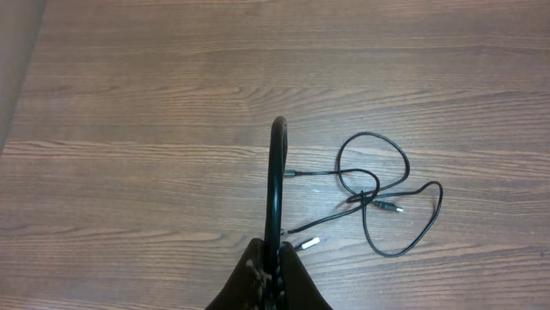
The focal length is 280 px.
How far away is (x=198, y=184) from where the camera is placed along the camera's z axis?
1.701 ft

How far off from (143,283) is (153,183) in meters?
0.174

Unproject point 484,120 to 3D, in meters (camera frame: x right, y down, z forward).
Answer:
(0.392, -0.066, 0.520)

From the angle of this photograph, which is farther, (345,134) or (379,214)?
(345,134)

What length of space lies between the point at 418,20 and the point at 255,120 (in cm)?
40.5

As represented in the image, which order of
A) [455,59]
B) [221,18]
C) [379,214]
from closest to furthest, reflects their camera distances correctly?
[379,214] → [455,59] → [221,18]

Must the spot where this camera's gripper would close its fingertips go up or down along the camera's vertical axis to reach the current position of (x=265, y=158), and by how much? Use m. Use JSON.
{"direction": "up", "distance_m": 0.029}

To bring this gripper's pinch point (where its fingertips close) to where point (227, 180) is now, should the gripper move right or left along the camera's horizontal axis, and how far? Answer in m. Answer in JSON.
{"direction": "left", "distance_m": 0.089}

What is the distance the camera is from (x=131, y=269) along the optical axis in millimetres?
486

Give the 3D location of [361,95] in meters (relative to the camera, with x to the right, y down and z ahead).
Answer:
(0.168, -0.118, 0.547)

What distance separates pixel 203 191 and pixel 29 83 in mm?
462

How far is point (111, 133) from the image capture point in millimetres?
555

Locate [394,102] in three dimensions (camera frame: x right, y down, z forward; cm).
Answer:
(23.0, -10.2, 53.9)

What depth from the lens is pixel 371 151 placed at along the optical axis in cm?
51.7

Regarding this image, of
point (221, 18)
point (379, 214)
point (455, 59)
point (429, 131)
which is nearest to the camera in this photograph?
point (379, 214)

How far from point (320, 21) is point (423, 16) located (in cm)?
21.6

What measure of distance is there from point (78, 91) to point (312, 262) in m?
0.584

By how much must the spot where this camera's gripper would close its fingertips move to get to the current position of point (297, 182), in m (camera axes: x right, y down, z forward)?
(0.041, 0.016, 0.414)

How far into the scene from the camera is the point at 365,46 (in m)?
0.575

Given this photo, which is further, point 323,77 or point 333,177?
point 323,77

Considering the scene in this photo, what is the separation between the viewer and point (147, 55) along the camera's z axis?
23.56 inches

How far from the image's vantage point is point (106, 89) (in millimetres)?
583

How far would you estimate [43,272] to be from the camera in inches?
19.39

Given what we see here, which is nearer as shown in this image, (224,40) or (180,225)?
(180,225)

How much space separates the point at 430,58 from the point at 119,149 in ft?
2.122

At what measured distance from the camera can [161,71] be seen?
0.586 metres

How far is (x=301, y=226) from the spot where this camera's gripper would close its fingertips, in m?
0.406
